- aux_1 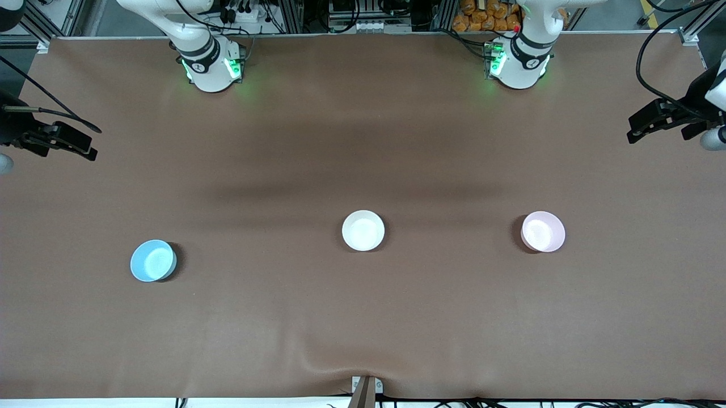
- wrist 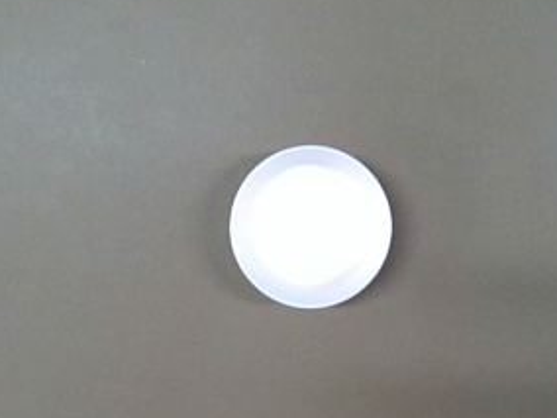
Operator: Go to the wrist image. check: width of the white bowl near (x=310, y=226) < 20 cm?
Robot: Yes
